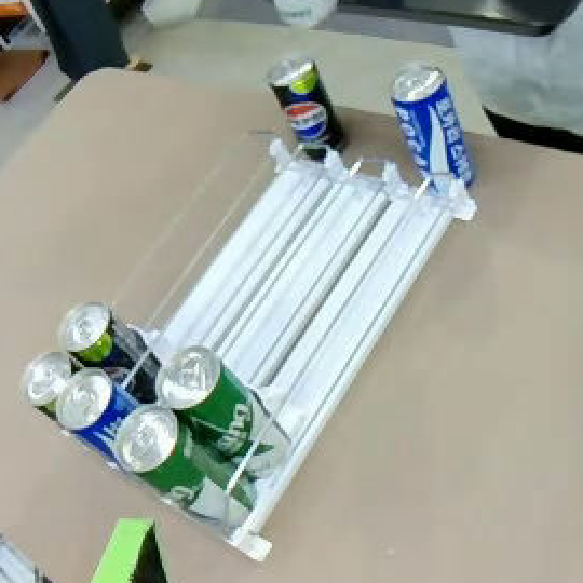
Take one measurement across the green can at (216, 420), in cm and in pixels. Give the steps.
True span ~ 5.1 cm
Opposite edges: (199, 438), (248, 389)
Span in pixels = sqrt((248 - 199)**2 + (438 - 389)**2) = 69 px
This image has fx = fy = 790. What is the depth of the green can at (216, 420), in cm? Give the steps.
Distance = focal length * true span / span in pixels = 790 * 5.1 / 69 = 58.4 cm
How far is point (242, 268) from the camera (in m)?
0.779
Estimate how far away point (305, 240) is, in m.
0.775
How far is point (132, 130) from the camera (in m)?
1.000
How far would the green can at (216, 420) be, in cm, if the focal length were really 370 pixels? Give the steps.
Distance = focal length * true span / span in pixels = 370 * 5.1 / 69 = 27.3 cm
